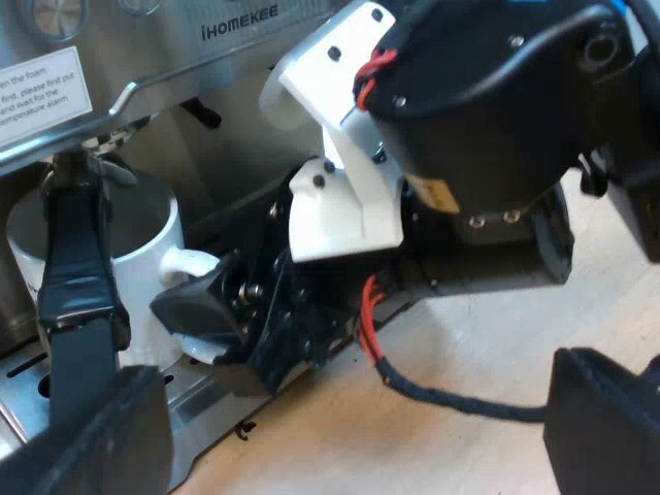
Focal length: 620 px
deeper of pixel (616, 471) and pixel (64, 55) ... pixel (64, 55)
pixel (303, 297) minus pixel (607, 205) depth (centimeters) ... -32
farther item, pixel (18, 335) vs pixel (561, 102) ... pixel (18, 335)
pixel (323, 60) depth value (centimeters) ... 23
